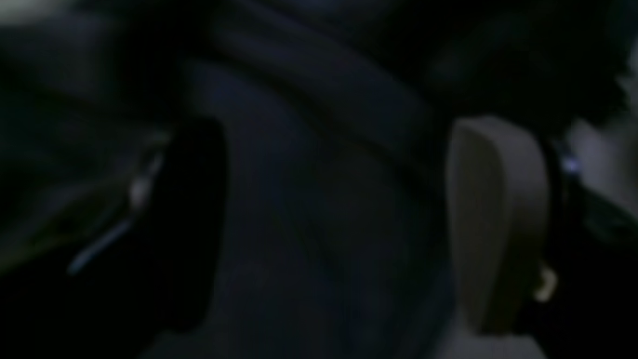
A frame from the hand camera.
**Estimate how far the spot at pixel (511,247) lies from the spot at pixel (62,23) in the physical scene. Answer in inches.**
About 7.7 inches, straight-line.

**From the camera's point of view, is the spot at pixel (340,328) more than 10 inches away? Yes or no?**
no

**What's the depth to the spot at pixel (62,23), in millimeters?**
204 millimeters.

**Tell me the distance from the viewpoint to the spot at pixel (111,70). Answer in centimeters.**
The camera is 20.2 centimeters from the spot at pixel (111,70).

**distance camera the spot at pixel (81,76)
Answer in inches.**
Somewhere near 7.9 inches.

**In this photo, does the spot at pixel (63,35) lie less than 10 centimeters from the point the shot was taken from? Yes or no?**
no

